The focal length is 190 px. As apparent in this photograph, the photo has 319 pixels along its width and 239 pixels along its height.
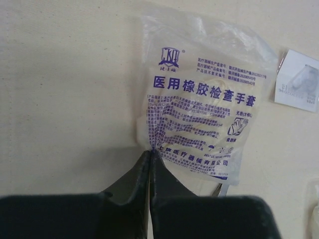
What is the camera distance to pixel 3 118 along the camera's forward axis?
12.2 centimetres

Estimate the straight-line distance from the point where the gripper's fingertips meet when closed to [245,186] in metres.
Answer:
0.11

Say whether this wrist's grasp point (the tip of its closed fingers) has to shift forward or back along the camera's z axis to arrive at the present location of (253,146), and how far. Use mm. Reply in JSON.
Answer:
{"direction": "forward", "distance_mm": 35}

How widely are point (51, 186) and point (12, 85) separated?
0.07 metres

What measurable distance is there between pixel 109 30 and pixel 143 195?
0.11 meters

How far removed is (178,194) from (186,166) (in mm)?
70

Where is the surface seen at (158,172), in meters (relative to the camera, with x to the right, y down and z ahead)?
(-0.002, 0.026, 0.098)

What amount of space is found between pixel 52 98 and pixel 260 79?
148 millimetres

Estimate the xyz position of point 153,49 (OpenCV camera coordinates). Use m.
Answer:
(-0.006, -0.049, 0.134)

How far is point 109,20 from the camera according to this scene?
5.03 inches

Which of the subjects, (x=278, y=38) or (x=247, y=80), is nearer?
(x=247, y=80)

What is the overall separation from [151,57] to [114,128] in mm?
57

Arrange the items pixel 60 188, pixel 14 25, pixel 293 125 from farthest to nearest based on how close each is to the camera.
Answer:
pixel 293 125 → pixel 60 188 → pixel 14 25

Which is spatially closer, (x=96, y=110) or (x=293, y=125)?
(x=96, y=110)

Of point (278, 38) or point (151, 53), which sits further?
point (278, 38)

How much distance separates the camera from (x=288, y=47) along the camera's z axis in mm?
174

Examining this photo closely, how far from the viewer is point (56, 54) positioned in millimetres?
123

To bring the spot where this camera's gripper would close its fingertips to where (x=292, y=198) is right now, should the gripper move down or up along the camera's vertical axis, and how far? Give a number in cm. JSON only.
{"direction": "down", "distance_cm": 6.1}

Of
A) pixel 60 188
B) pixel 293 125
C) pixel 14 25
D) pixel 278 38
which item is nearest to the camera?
pixel 14 25

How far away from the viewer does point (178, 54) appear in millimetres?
132

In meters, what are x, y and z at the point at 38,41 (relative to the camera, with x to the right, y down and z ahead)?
(-0.076, -0.049, 0.119)

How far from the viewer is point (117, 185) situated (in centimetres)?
8.3

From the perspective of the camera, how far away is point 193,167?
14.3 cm

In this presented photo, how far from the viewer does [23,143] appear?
127 mm

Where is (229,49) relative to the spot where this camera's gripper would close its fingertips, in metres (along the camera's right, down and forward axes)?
(0.060, -0.080, 0.001)

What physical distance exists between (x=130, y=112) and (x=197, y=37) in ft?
0.24

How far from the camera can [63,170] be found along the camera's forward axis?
0.449 ft
